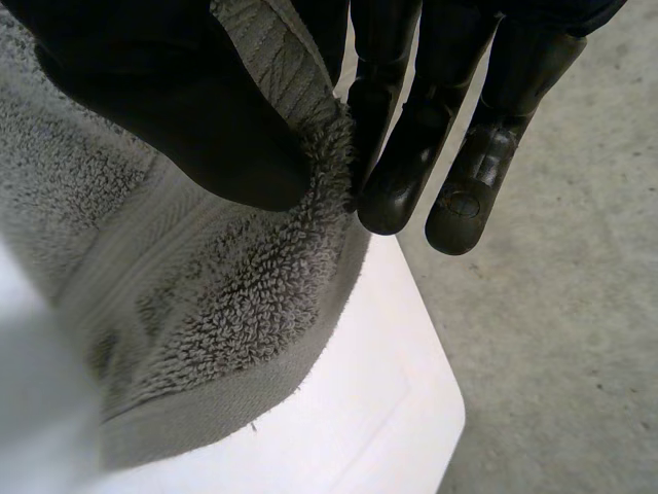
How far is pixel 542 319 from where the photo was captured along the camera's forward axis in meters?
0.64

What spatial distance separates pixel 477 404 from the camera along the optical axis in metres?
0.71

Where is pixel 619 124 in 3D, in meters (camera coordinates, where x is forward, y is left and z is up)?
(0.550, -0.404, 0.164)

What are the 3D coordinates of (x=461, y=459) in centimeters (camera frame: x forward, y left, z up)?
(74.5, -25.2, -40.0)

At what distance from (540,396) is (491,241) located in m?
0.27

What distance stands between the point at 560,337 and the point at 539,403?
4.82 inches

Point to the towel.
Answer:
(207, 289)

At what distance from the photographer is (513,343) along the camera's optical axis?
2.181 feet

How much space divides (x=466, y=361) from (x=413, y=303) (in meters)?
0.14

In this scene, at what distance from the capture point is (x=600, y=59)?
0.55 m

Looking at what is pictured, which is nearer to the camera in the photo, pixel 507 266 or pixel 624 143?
pixel 624 143

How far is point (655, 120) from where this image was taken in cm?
53.0

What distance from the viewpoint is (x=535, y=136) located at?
60.5 centimetres

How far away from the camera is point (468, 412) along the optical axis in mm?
724

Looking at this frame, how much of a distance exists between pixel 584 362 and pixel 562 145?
33.1 cm

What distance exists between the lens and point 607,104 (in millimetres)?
554

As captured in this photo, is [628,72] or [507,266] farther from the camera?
[507,266]
